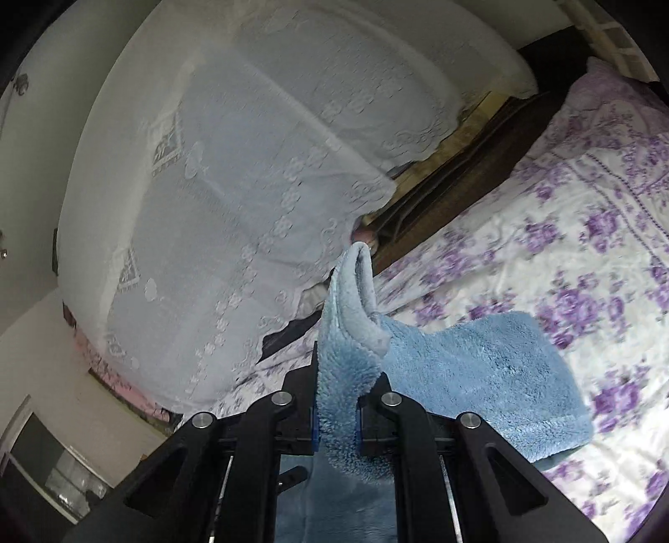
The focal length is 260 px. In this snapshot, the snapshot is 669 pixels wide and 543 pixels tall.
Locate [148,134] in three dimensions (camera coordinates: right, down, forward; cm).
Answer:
(-51.5, -41.1, 47.1)

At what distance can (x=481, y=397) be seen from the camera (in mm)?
130

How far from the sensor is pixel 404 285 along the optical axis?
32.5 cm

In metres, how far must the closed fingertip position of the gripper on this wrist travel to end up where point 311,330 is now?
0.366

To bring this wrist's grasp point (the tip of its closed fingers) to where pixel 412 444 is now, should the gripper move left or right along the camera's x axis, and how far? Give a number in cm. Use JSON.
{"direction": "right", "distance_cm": 1.9}

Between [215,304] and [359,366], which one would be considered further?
[215,304]

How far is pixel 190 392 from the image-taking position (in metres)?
0.931

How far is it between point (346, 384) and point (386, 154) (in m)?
0.456

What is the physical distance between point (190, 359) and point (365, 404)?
0.981 meters

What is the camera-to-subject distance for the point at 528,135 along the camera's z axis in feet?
1.123

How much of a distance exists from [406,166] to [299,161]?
208mm

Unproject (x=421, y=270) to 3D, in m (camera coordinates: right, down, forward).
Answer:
(0.107, -0.017, 0.314)

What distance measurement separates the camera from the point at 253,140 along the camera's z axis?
0.455 metres

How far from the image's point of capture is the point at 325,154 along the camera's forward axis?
17.63 inches

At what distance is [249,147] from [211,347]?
656 millimetres

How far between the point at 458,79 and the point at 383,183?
28.8 cm

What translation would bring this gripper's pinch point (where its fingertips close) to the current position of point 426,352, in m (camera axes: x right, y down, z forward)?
(0.063, 0.012, 0.042)

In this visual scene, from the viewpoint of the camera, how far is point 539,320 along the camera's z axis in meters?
0.179

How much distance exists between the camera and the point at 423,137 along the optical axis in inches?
16.33

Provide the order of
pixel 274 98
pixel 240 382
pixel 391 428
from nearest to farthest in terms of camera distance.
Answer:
pixel 391 428, pixel 274 98, pixel 240 382

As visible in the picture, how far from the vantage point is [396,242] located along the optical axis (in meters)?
0.522

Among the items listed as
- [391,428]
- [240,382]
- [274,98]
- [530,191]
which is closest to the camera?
[391,428]

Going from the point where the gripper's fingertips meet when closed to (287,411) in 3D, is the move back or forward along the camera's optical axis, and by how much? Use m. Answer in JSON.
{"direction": "back", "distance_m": 0.056}

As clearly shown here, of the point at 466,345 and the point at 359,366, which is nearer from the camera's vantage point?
the point at 359,366

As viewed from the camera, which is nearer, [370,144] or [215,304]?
[370,144]

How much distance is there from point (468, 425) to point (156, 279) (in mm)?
918

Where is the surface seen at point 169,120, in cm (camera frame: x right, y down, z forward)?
(-42.5, -41.9, 45.4)
